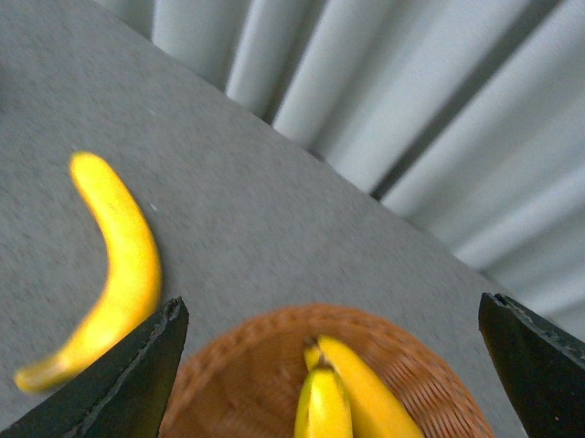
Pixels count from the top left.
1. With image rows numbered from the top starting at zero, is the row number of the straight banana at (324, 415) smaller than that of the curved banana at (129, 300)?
No
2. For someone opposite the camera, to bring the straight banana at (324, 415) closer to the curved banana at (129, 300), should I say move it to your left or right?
Right
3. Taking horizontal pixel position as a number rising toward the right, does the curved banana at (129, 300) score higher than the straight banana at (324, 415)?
No
